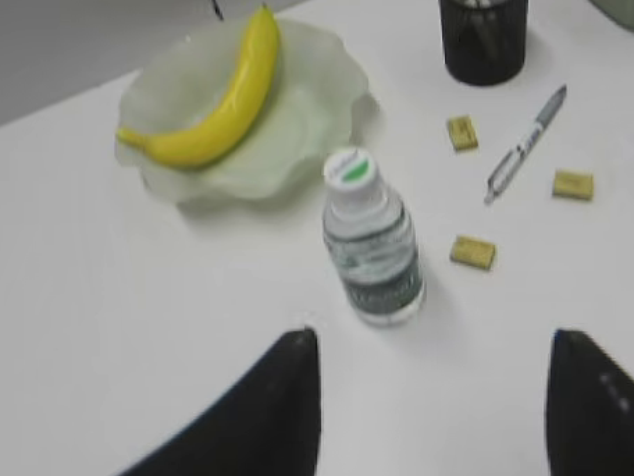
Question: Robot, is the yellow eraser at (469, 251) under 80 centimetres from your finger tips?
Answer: Yes.

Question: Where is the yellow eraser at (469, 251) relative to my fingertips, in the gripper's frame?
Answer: Right 3.6 centimetres, down 15.5 centimetres, forward 37.9 centimetres.

